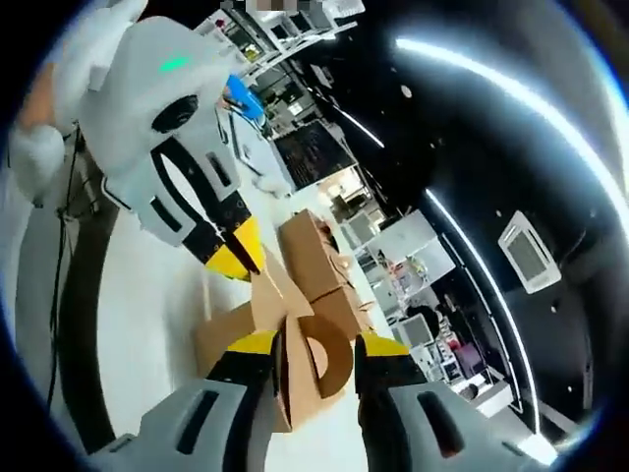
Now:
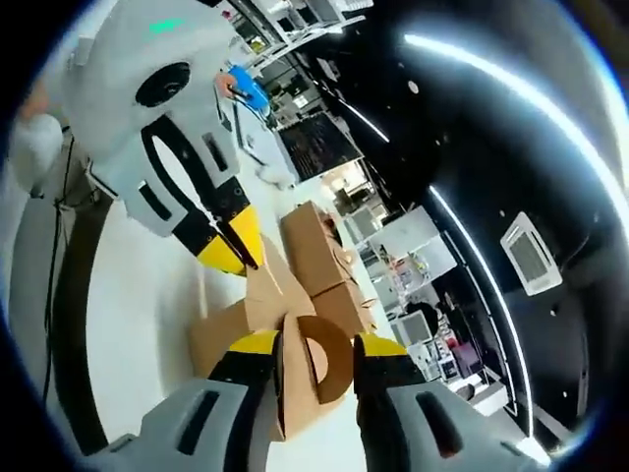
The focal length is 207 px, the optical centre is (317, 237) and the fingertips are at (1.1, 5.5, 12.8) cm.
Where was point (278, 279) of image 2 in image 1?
[278, 284]
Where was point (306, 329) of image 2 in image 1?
[306, 329]
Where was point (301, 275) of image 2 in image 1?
[299, 280]
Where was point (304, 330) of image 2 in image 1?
[304, 330]
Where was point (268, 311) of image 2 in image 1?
[270, 312]
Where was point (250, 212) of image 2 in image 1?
[251, 224]
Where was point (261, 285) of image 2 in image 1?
[263, 289]
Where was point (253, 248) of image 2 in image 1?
[255, 255]
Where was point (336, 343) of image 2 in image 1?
[336, 342]
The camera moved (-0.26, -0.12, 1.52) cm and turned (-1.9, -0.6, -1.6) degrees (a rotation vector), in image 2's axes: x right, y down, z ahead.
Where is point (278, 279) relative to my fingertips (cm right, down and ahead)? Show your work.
Match in image 1: (278, 284)
Lens distortion: small
With the camera's turn undone = (278, 284) rotated by (1.9, 0.6, 1.6) degrees = (279, 276)
Parallax in y = 276 - 279 = -3 px, too small to triangulate
Depth ≈ 17.1 cm
Right of the camera ≈ -3.3 cm
Down from the camera ≈ 3.6 cm
From the fingertips = (right, down, depth) - fingertips = (-3.3, 3.6, 17.1) - (1.1, 5.5, 12.8) = (-4.4, -1.9, 4.3) cm
Is that point where the fingertips would close? no
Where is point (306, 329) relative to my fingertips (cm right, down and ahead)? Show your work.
Match in image 1: (306, 329)
Lens distortion: small
With the camera's turn undone = (306, 329) rotated by (1.9, 0.6, 1.6) degrees = (306, 321)
Parallax in y = 321 - 329 = -8 px, too small to triangulate
Depth ≈ 14.4 cm
Right of the camera ≈ -0.9 cm
Down from the camera ≈ 7.0 cm
From the fingertips = (right, down, depth) - fingertips = (-0.9, 7.0, 14.4) - (1.1, 5.5, 12.8) = (-2.0, 1.5, 1.6) cm
Is that point where the fingertips would close? no
